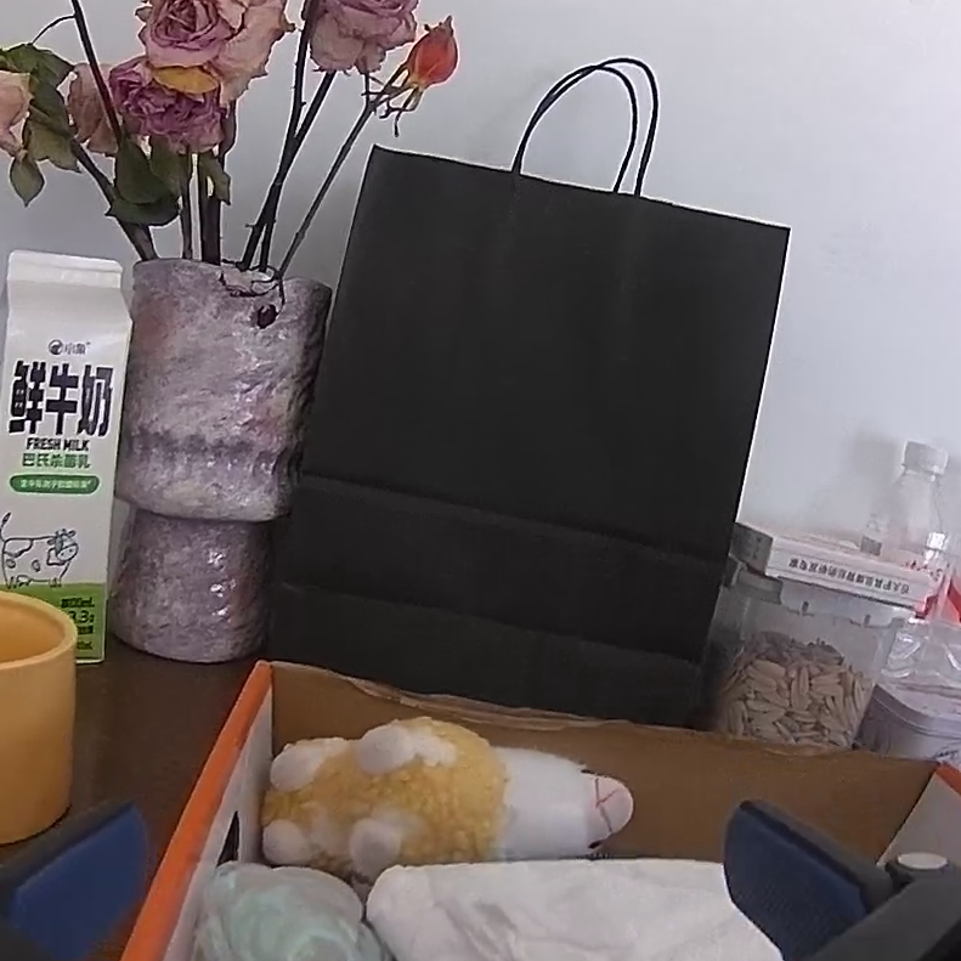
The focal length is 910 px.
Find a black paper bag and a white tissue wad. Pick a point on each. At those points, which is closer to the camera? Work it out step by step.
Black paper bag: pixel (529, 431), depth ≈ 51.2 cm
White tissue wad: pixel (583, 948), depth ≈ 22.2 cm
Depths: 22.2 < 51.2
Answer: white tissue wad
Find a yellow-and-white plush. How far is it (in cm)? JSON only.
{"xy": [431, 790], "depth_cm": 29.1}
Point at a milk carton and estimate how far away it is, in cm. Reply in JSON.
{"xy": [49, 456], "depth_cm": 46.4}
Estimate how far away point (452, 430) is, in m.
0.51
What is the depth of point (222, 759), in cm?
27.5
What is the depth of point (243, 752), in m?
0.30
